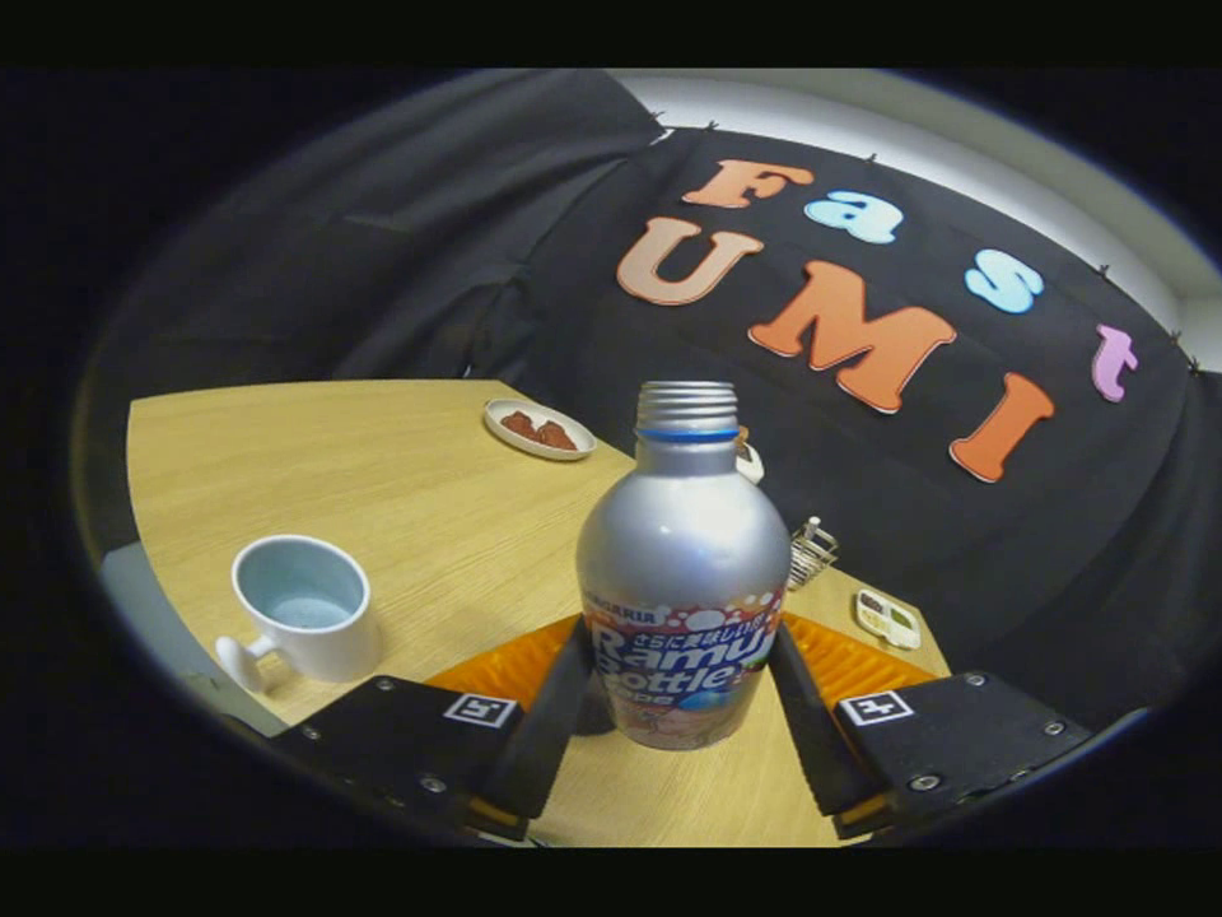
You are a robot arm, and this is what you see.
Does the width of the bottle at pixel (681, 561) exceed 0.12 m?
No
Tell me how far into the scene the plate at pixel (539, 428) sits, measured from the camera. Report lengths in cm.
Approx. 72 cm
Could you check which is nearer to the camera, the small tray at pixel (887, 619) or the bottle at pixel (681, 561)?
The bottle
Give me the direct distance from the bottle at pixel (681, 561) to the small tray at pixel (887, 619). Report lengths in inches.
Approx. 29 in
